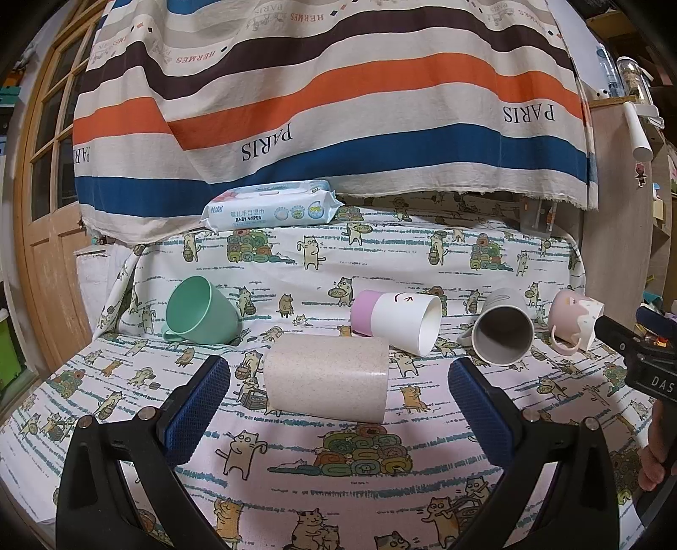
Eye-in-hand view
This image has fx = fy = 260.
the grey mug at column 504, row 332 depth beyond the spot at pixel column 186, row 440	27.0 centimeters
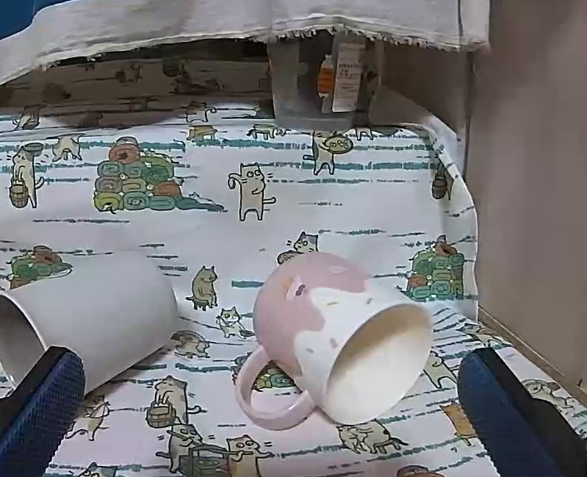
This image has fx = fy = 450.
the spot at pixel column 288, row 379 depth beyond the grey cup at column 88, row 320	6.6 centimeters
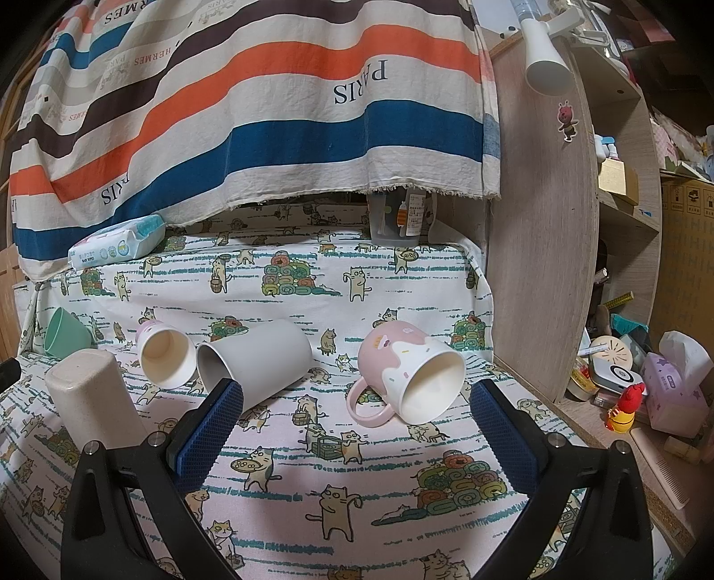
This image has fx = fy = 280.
the spot at pixel column 498, row 124 depth beyond the grey cup at column 257, row 362	5.5 centimeters
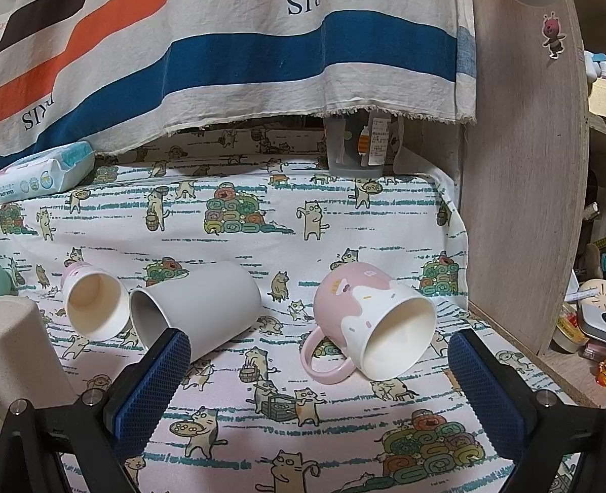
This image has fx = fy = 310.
the grey cup at column 198, row 312 depth beyond the cat-print cloth at column 320, row 477	8.7 centimeters
